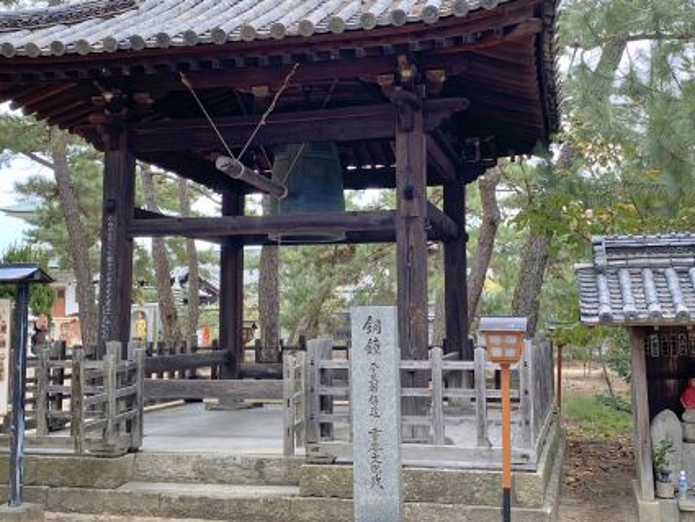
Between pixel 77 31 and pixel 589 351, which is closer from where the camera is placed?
pixel 77 31

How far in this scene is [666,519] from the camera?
6819mm

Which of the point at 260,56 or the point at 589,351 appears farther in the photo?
the point at 589,351

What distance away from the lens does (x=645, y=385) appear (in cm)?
712

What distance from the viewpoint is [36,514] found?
6.90 metres

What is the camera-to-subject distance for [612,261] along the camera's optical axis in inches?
292

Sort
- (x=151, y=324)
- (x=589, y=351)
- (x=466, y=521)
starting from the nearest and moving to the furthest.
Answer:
(x=466, y=521), (x=589, y=351), (x=151, y=324)

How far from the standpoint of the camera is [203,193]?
26.6 meters

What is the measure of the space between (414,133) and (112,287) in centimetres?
339

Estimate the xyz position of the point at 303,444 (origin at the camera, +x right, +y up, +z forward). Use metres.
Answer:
(-0.41, -1.68, 7.42)

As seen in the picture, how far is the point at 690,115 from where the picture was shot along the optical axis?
788cm

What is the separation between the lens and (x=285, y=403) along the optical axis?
701 cm

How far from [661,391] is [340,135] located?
420 cm

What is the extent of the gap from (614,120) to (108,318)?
19.1 ft

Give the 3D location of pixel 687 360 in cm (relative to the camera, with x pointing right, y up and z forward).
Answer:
(342, -100, 810)

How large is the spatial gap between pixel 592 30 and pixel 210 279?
35.0m

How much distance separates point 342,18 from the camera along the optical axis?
6795 mm

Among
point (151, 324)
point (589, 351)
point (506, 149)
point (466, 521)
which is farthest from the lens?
point (151, 324)

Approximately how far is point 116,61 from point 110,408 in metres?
3.15

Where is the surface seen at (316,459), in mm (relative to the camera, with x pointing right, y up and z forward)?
(-265, -1681, 6896)

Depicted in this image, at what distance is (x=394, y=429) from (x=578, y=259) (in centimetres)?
860

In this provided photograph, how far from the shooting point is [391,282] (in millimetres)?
23091
